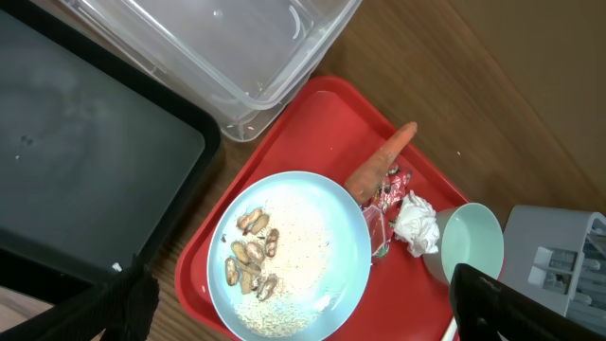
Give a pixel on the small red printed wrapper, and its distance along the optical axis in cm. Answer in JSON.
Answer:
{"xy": [388, 185], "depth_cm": 38.9}

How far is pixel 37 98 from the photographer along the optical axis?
10.11 inches

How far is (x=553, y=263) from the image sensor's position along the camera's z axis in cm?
41.2

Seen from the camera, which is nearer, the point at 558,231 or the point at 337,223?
the point at 337,223

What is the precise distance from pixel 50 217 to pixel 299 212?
0.224 m

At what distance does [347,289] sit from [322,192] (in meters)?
0.115

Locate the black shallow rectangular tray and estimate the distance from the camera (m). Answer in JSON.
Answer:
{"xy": [85, 161], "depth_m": 0.267}

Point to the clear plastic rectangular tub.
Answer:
[218,47]

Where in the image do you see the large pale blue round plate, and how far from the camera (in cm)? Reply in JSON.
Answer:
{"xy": [312, 199], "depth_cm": 34.6}

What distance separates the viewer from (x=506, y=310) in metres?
0.069

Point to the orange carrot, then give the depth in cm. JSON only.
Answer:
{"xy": [379, 169], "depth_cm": 35.6}

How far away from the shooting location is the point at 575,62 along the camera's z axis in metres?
0.611

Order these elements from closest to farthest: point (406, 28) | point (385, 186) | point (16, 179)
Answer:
point (16, 179), point (385, 186), point (406, 28)

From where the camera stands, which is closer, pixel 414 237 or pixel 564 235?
pixel 414 237

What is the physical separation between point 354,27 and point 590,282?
19.94 inches

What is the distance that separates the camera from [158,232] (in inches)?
11.01

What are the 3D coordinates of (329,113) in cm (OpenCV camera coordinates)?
(3.1, -7.0, 37.1)

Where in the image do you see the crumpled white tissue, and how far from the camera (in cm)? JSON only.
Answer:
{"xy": [417, 223], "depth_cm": 37.0}

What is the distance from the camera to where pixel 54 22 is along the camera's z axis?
24.8cm

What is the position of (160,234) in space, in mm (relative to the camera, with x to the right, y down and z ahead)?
(-130, 57, 277)

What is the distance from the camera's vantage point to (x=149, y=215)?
11.14 inches

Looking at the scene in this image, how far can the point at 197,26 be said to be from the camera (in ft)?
1.033

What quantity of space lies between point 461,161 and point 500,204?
0.108 m
